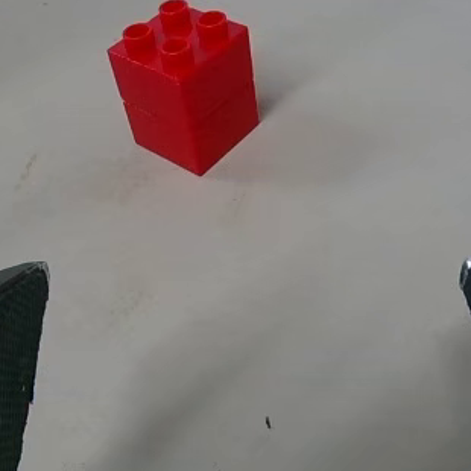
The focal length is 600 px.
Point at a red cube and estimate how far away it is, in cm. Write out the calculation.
Position in the image: (181, 66)
Opposite edges: (125, 106), (251, 66)
Size in the image = √((251 - 125)² + (106 - 66)²) = 132 px
Actual size ≈ 3.9 cm
Distance from the camera = focal length · actual size / size in the image = 600 · 3.9 / 132 = 17.7 cm
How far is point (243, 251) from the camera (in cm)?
15.5
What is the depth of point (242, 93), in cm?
17.9
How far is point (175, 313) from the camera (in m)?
0.146
